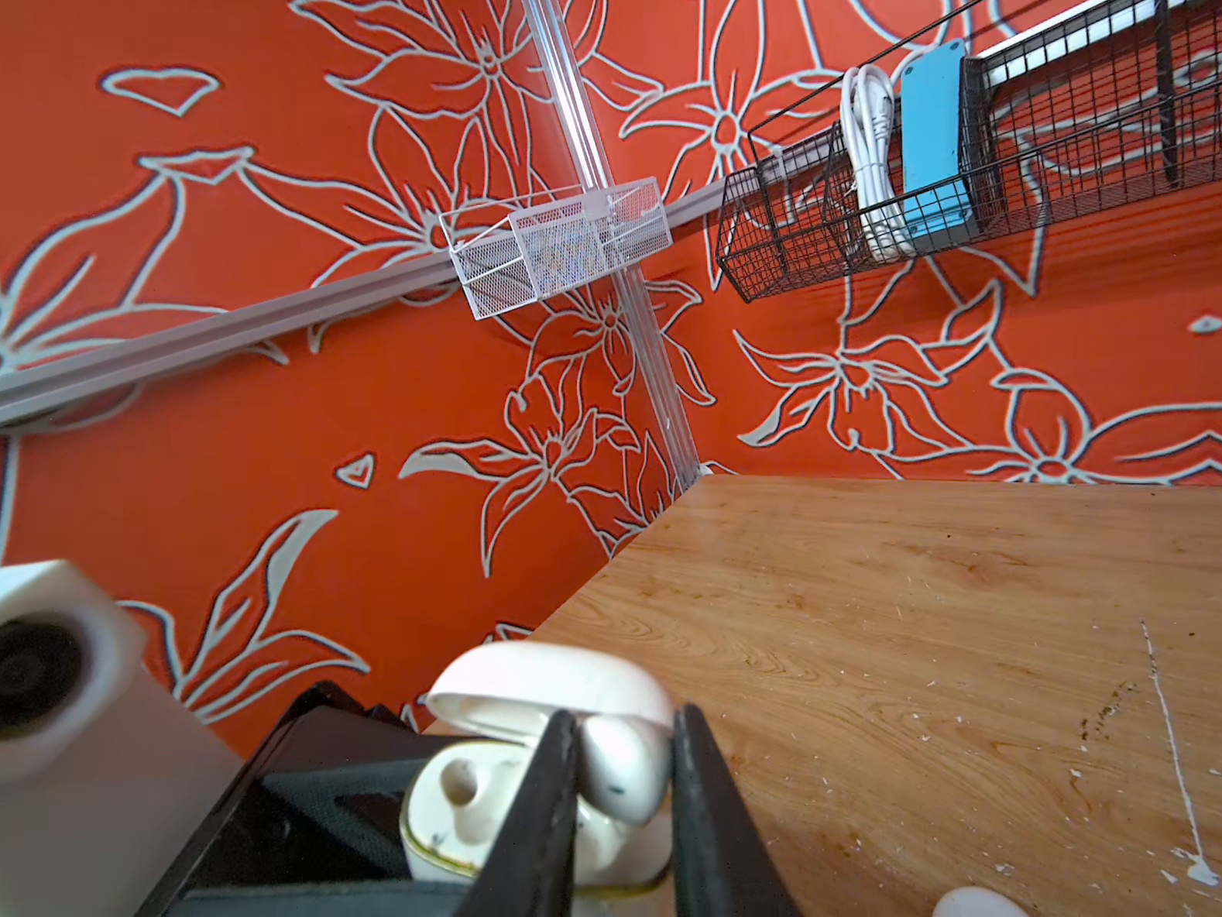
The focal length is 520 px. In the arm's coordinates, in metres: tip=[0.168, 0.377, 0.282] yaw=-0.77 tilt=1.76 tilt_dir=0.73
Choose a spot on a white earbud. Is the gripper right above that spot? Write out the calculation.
White earbud: at (625, 747)
Spot straight below the gripper: (620, 735)
Error right in the image ≈ 0.003 m
Error up in the image ≈ -0.007 m
Image right, in the arm's axes = (cos(yaw), sin(yaw)) = (cos(-0.77), sin(-0.77)) = (0.718, -0.696)
Image up, in the arm's axes = (-sin(yaw), cos(yaw)) = (0.696, 0.718)
Move = error right × image right + error up × image up = 0.003 × (0.718, -0.696) + (-0.007) × (0.696, 0.718) = (-0.003, -0.007) m
Target = tip + move = (0.168, 0.377) + (-0.003, -0.007) = (0.165, 0.370) m
Length of the move = √((-0.003)² + (-0.007)²) = 0.008 m
Lined up (within 0.02 m)? 0.008 < 0.02, so yes
